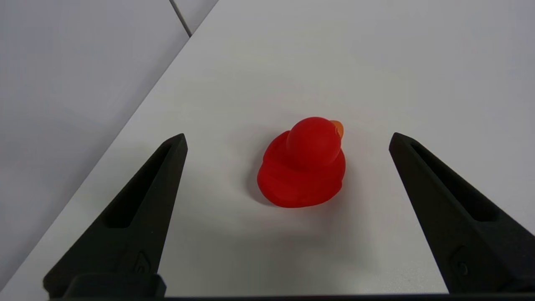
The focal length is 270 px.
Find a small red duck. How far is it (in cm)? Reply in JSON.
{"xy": [301, 172], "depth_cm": 14.1}
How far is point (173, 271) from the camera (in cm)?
15.6
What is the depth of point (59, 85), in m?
0.161
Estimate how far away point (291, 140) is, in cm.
13.2
